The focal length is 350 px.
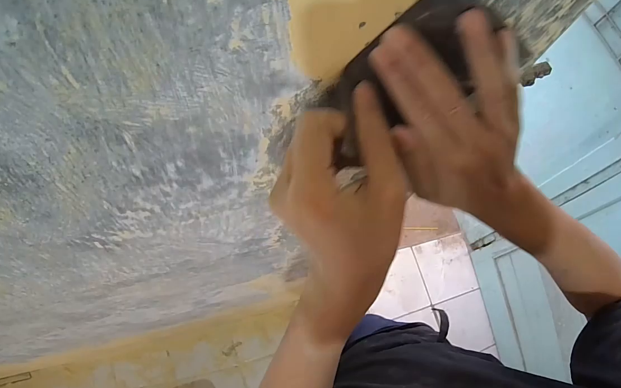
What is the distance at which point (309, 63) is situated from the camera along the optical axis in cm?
19.3

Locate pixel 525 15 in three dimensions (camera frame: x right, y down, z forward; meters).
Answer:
(0.126, -0.123, 0.168)

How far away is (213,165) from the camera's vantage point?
0.27 metres

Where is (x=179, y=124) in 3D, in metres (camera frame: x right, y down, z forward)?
(-0.084, -0.046, 0.206)

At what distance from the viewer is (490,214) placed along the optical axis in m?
0.26

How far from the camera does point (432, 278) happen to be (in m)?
1.54

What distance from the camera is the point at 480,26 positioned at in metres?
0.17

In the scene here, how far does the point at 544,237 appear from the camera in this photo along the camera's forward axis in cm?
26.2

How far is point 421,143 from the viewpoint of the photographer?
0.697 ft

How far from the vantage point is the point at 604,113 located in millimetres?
864

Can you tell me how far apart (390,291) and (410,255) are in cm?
19.5

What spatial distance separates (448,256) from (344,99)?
1.56 meters

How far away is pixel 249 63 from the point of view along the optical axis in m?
0.18

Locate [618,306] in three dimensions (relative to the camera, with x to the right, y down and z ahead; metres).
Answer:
(0.322, 0.109, 0.242)

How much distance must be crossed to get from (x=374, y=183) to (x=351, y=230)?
3.1 centimetres

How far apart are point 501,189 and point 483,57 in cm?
11.6
